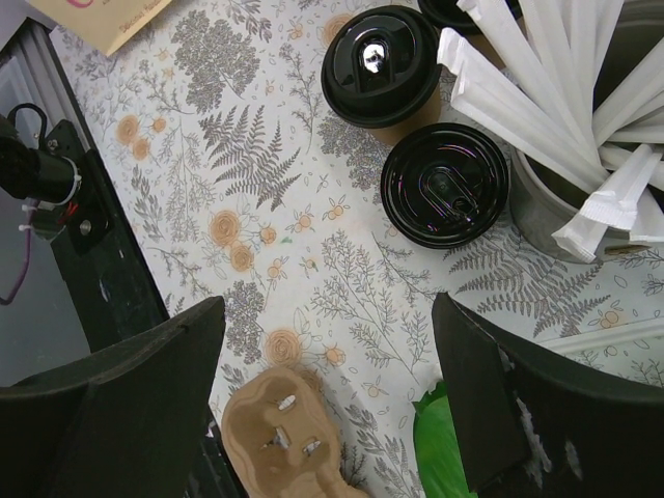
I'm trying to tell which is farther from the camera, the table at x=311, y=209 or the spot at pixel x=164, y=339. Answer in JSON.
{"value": "table at x=311, y=209"}
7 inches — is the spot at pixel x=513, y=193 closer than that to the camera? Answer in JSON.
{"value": false}
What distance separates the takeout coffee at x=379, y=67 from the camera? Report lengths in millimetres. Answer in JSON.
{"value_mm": 277}
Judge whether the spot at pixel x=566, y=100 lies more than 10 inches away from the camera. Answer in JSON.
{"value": false}
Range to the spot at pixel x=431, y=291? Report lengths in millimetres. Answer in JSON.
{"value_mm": 350}
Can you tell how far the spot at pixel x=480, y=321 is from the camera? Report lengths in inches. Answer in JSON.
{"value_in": 4.6}
